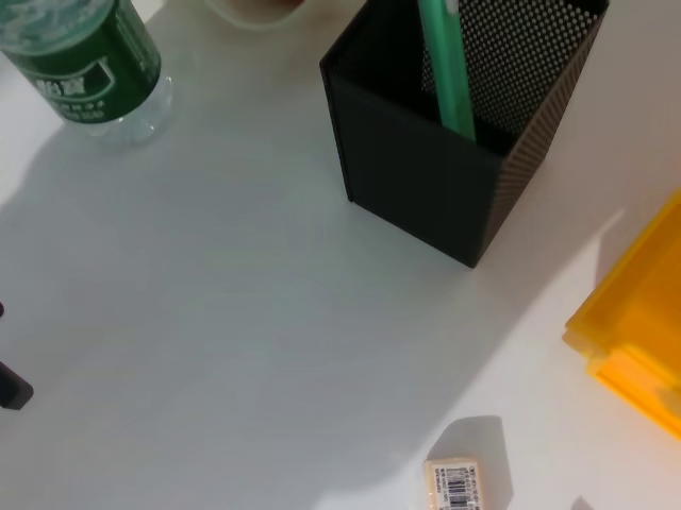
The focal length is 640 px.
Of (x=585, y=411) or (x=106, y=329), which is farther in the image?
(x=106, y=329)

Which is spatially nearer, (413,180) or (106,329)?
(413,180)

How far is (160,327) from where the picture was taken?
0.992 feet

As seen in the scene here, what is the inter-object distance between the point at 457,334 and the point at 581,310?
78 mm

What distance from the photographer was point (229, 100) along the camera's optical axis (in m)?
0.345

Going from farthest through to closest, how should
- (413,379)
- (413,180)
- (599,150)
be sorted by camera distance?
1. (599,150)
2. (413,379)
3. (413,180)

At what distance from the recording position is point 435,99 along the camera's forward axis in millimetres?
318

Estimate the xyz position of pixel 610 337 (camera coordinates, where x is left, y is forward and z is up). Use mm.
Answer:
(-88, 218, -27)

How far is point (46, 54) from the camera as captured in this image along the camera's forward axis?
262 mm

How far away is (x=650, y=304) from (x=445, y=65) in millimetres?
137

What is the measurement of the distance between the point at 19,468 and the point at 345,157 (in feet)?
0.646

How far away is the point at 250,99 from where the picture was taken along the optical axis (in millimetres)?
344

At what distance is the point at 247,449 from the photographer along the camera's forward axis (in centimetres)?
27.9

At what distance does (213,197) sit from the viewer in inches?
12.79

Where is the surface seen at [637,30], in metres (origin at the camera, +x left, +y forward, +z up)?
(-0.151, 0.338, 0.118)

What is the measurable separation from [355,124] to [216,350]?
12.6 centimetres

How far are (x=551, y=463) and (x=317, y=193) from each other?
162 mm

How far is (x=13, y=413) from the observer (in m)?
0.294

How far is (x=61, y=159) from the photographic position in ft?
1.118

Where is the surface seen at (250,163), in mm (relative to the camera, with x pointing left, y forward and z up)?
(50, 330, 48)

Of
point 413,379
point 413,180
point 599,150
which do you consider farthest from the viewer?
point 599,150

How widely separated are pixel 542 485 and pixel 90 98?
0.837 feet

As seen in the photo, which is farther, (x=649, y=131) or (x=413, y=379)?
(x=649, y=131)
